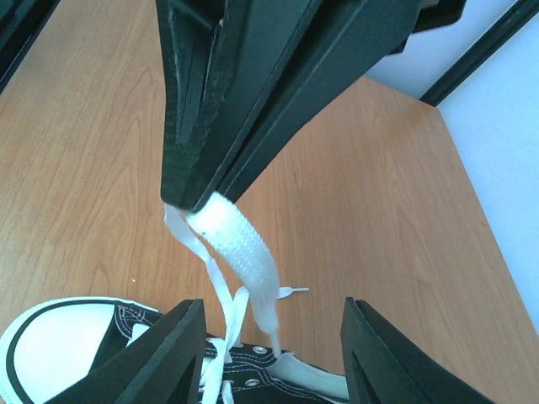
**how far forward must the claw go to be level with the sneaker
Answer in centimetres.**
7.2 cm

**Determine the lateral and vertical displacement of the end effector required to align it with the sneaker in the gripper's frame. Answer in centimetres.**
13.1 cm left / 9.3 cm down

